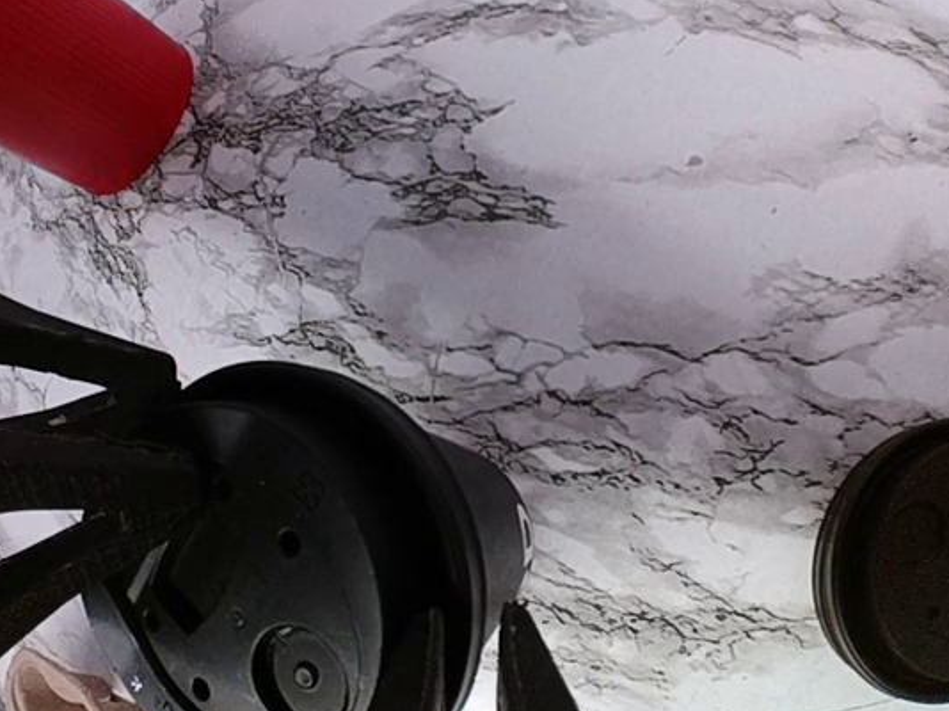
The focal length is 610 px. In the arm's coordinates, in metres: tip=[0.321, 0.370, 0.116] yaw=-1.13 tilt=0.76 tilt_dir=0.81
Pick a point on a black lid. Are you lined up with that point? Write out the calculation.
Black lid: at (930, 562)
Spot straight below the gripper: (470, 638)
Error right in the image ≈ 0.111 m
Error up in the image ≈ -0.007 m (measured in the arm's xy plane; from this camera angle, the point appears above the landing spot)
Image right, in the arm's axes = (cos(yaw), sin(yaw)) = (cos(-1.13), sin(-1.13)) = (0.427, -0.904)
Image up, in the arm's axes = (-sin(yaw), cos(yaw)) = (0.904, 0.427)
Move = error right × image right + error up × image up = 0.111 × (0.427, -0.904) + (-0.007) × (0.904, 0.427) = (0.041, -0.103) m
Target = tip + move = (0.321, 0.370) + (0.041, -0.103) = (0.362, 0.267) m
Length of the move = √(0.041² + (-0.103)²) = 0.111 m
Lined up (within 0.02 m)? 0.111 ≥ 0.02, so no
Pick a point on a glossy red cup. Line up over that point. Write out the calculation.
Glossy red cup: at (29, 57)
Spot straight below the gripper: (470, 638)
Error right in the image ≈ -0.211 m
Error up in the image ≈ 0.202 m
Image right, in the arm's axes = (cos(yaw), sin(yaw)) = (cos(-1.13), sin(-1.13)) = (0.427, -0.904)
Image up, in the arm's axes = (-sin(yaw), cos(yaw)) = (0.904, 0.427)
Move = error right × image right + error up × image up = -0.211 × (0.427, -0.904) + 0.202 × (0.904, 0.427) = (0.093, 0.277) m
Target = tip + move = (0.321, 0.370) + (0.093, 0.277) = (0.414, 0.647) m
Length of the move = √(0.093² + 0.277²) = 0.292 m
Already lined up (within 0.02 m)? 0.292 ≥ 0.02, so no
